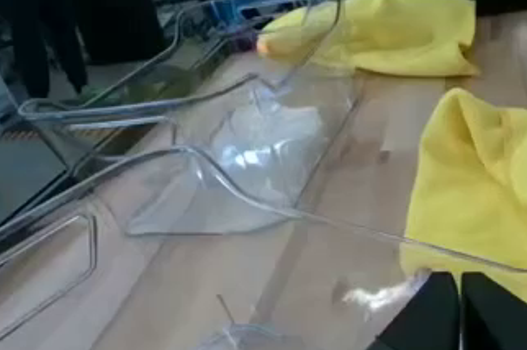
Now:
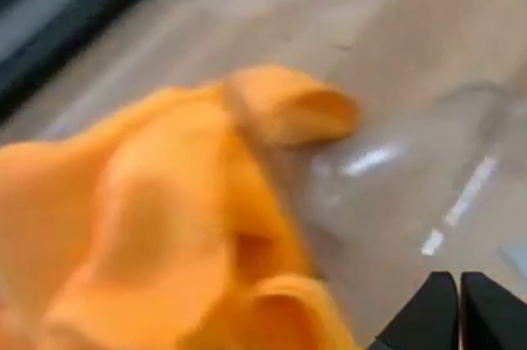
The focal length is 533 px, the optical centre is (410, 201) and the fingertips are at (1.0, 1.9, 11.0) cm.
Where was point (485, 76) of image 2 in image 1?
[221, 328]
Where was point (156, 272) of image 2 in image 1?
out of view
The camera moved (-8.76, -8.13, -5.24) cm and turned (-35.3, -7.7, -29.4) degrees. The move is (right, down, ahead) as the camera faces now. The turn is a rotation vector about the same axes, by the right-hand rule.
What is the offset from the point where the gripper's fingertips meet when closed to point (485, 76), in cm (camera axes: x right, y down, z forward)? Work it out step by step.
Match in image 1: (221, 328)
Lens distortion: small
Without the rotation = (221, 328) rotated by (35.3, 7.7, 29.4) degrees = (332, -99)
Disparity in y = -99 - 76 = -175 px
Pixels from centre = -99 - 201 = -300 px
Depth = (focal length * move down - pixels from centre * move ahead) / disparity = (533 * (-8.13) - (-300) * (-5.24)) / (-175) = (-4333.29 - 1572) / (-175) = -5905.29 / (-175) = 33.7 cm
Right of the camera = (x - centre x) * depth / focal length = (485 - 410) * 33.7 / 533 = 4.7 cm
Down from the camera = (y - centre y) * depth / focal length = (76 - 201) * 33.7 / 533 = -7.9 cm
From the fingertips = (right, down, depth) - fingertips = (4.7, -7.9, 33.7) - (1.0, 1.9, 11.0) = (3.7, -9.8, 22.7) cm
Between the fingers? no
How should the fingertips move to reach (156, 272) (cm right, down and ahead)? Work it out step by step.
Match in image 1: out of view, so can't triangulate
Estimated depth ≈ 22.7 cm
Right of the camera = (x - centre x) * depth / focal length = (156 - 410) * 22.7 / 533 = -10.8 cm
Down from the camera = (y - centre y) * depth / focal length = (272 - 201) * 22.7 / 533 = 3.0 cm
From the fingertips = (right, down, depth) - fingertips = (-10.8, 3.0, 22.7) - (1.0, 1.9, 11.0) = (-11.8, 1.1, 11.7) cm
Between the fingers? no
